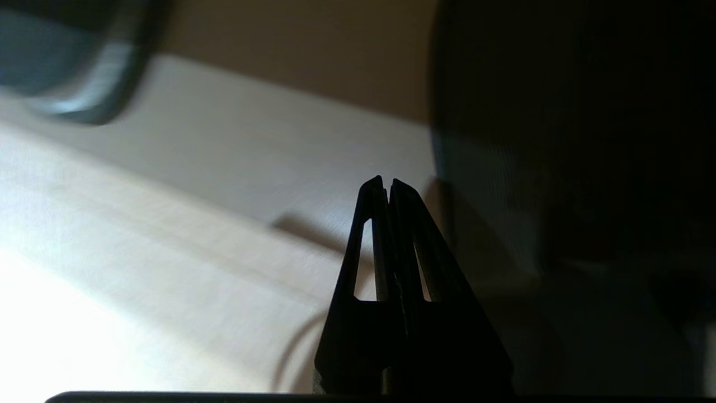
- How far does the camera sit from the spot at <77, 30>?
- 179 mm
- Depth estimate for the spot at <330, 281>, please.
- 237 mm
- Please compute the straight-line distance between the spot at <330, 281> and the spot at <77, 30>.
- 193 mm
